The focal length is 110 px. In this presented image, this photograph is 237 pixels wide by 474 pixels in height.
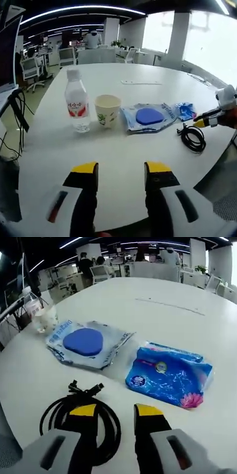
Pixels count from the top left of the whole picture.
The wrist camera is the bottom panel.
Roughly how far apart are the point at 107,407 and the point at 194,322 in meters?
0.324

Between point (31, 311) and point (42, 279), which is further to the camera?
point (42, 279)

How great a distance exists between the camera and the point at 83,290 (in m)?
0.652

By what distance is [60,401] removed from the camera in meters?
0.144

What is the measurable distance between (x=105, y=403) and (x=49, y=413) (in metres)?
0.098

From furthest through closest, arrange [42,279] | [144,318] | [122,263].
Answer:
[42,279] > [122,263] > [144,318]

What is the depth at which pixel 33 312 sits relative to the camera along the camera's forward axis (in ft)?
0.855

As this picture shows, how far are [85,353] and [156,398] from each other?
0.501 feet

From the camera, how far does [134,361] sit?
7.05 inches

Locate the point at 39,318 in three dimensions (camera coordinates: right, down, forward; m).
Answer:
(-0.213, -0.103, 0.235)

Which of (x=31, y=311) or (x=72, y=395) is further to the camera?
(x=31, y=311)

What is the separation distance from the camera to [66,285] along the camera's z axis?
344.6 cm

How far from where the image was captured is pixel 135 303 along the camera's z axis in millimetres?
375

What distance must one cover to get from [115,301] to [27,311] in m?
0.329

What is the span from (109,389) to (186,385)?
119mm

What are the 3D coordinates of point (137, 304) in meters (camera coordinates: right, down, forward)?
(0.069, -0.179, 0.363)

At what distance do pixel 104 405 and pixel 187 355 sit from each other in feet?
0.497

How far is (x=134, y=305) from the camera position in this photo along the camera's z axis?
0.359m

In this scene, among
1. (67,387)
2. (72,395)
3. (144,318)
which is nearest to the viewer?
(72,395)

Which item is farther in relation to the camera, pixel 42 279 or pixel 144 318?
pixel 42 279

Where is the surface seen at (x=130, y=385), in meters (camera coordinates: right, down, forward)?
(0.018, 0.045, 0.161)

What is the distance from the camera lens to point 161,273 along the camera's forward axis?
784 millimetres

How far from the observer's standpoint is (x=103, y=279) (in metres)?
2.291
